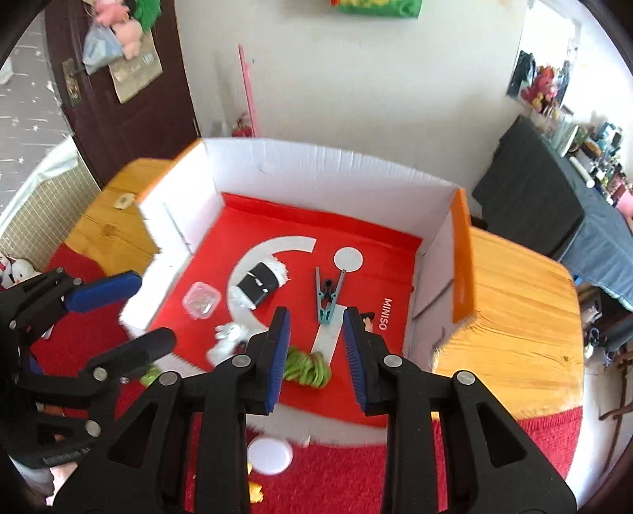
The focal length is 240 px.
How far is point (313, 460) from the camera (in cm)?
15.7
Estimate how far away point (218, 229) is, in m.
0.300
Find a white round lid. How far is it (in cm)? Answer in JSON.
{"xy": [271, 455], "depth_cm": 15.1}
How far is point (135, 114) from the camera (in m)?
0.901
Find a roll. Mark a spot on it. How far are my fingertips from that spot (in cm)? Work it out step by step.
Where the fingertips would meet: pixel (316, 319), depth ≈ 12.9 cm
Roll: pixel (261, 283), depth ≈ 23.5 cm
Ahead = object depth − fingertip depth = 23.5 − 12.9 = 10.6 cm
Right of the fingertips ≈ -5.3 cm
Down from the fingertips ≈ -0.6 cm
Total distance = √(ahead² + right² + down²) = √(10.6² + (-5.3)² + (-0.6)²) = 11.9 cm
